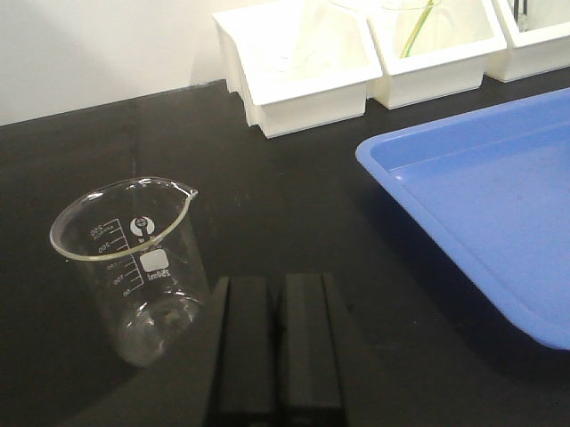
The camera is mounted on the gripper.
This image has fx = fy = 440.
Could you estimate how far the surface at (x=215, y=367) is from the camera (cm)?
7.4

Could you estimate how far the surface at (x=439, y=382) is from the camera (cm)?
25.5

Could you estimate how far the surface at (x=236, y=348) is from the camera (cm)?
8.3

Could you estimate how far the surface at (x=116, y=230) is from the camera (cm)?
29.7

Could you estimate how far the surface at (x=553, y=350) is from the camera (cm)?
26.3

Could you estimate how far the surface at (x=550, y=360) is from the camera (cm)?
25.7

